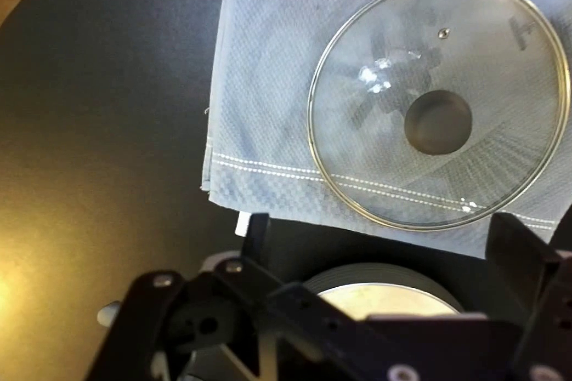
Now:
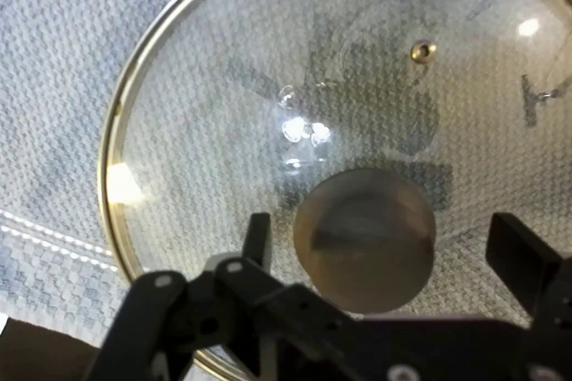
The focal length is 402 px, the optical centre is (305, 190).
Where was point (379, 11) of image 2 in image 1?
[420, 22]
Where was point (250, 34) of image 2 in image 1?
[364, 49]
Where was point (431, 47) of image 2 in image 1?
[448, 30]
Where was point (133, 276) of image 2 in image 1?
[328, 179]
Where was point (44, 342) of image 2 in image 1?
[287, 228]
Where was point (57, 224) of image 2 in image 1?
[287, 163]
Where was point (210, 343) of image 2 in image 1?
on the gripper
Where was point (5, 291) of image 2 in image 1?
[267, 204]
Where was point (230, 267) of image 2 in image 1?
on the gripper
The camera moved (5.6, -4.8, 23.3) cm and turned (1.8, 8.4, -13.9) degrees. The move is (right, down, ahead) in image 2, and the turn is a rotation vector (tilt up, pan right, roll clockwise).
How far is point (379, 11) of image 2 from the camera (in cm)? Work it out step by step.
Match in image 1: (420, 22)
Lens distortion: small
Without the rotation = (420, 22) rotated by (-1.8, -8.4, 13.9) degrees = (391, 66)
Parallax in y = 66 - 11 = 55 px
Pixels from centre = 66 - 190 = -124 px
Depth = (focal length × move down - pixels from centre × move ahead) / parallax = (402 × (-4.8) - (-124) × 23.3) / 55 = (-1929.6 - (-2889.2)) / 55 = 959.6 / 55 = 17.4 cm
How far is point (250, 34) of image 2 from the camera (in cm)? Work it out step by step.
Match in image 1: (364, 49)
Lens distortion: small
Without the rotation = (364, 49) rotated by (-1.8, -8.4, 13.9) degrees = (335, 76)
Parallax in x = 335 - 250 = 85 px
Pixels from centre = 335 - 305 = 30 px
Depth = (focal length × move right - pixels from centre × move ahead) / parallax = (402 × 5.6 - 30 × 23.3) / 85 = (2251.2 - 699) / 85 = 1552.2 / 85 = 18.3 cm
